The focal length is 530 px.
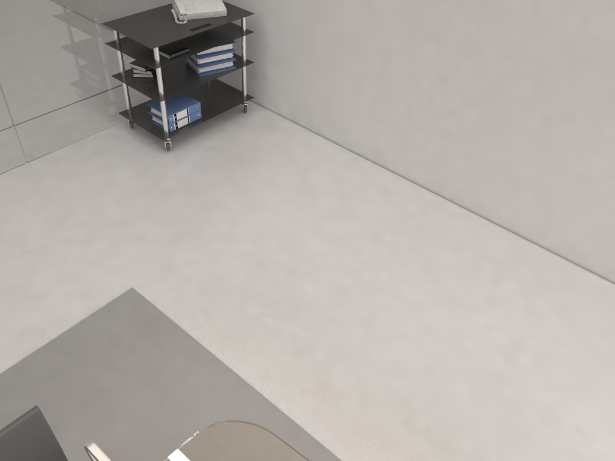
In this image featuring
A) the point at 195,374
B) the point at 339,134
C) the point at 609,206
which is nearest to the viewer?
the point at 195,374

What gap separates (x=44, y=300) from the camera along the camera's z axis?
9.89ft

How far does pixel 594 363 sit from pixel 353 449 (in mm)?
1479

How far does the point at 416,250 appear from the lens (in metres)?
3.53

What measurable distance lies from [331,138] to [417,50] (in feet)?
3.73

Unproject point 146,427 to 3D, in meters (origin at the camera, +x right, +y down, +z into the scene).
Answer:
(-0.75, 0.92, 2.50)

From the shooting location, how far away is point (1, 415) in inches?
98.1

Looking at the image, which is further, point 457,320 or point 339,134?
point 339,134

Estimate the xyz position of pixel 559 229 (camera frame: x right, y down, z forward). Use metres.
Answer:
(1.66, -0.01, 3.50)

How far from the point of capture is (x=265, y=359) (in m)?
2.83

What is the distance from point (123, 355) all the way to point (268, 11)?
112 inches

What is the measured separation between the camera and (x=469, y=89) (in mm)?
3423

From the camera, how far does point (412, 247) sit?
3.55 m

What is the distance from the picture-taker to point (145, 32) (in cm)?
374

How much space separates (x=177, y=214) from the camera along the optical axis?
11.9ft

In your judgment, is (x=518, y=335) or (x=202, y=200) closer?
(x=518, y=335)

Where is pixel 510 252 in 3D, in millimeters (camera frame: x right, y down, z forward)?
(1367, 147, 3581)

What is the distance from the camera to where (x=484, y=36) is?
3.19 meters

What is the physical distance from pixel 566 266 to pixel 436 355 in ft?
4.10

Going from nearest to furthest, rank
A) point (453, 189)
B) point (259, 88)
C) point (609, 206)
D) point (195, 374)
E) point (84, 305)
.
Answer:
point (195, 374), point (84, 305), point (609, 206), point (453, 189), point (259, 88)

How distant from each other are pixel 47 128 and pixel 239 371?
246 centimetres

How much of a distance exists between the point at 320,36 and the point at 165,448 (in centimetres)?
300

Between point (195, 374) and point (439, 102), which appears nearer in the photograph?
point (195, 374)
